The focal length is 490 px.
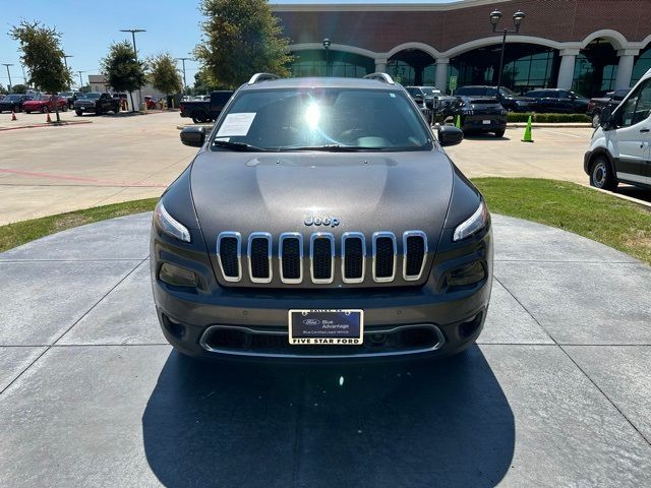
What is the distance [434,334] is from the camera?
2430mm

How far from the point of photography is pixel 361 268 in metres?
2.34

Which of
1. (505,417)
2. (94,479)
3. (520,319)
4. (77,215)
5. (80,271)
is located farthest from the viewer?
(77,215)

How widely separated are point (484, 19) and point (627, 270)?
42.2 metres

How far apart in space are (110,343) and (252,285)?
169 cm

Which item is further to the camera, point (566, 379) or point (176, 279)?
point (566, 379)

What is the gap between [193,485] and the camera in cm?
223

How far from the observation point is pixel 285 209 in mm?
2471

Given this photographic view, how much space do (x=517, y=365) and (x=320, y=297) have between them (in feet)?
5.31

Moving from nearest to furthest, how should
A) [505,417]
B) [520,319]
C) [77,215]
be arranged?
[505,417], [520,319], [77,215]

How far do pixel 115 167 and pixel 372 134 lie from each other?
34.9 feet

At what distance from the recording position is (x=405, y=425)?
2.62 metres

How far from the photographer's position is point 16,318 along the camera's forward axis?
384cm

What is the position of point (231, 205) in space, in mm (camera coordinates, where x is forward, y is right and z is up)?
(2533, -487, 197)

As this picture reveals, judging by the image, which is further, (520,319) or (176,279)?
(520,319)

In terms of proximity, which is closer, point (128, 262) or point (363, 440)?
point (363, 440)

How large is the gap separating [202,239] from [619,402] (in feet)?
8.24

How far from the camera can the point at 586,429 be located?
2598 millimetres

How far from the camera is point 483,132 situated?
757 inches

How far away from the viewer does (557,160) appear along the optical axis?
1331 cm

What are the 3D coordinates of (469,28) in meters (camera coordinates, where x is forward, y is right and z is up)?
(42.09, 12.37, 18.49)

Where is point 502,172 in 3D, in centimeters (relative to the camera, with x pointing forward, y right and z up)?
(1125, 408, 165)

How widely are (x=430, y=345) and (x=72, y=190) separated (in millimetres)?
9095
